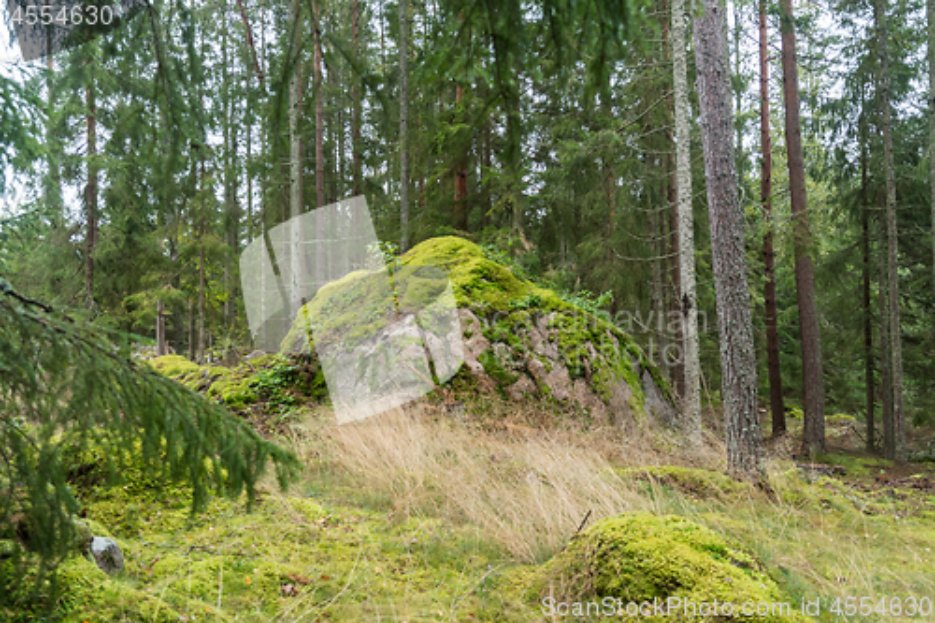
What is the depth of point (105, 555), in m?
2.527
